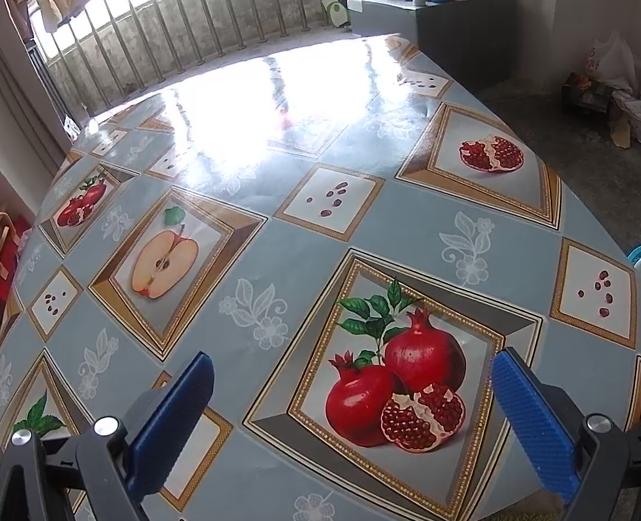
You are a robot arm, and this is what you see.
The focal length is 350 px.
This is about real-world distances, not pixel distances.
The point at (196, 366) and the point at (138, 260) sit about 220 millimeters from each other.
The point at (138, 260) has a depth from the camera of 279 millimeters.
The depth of the point at (511, 205) is 231 millimeters.
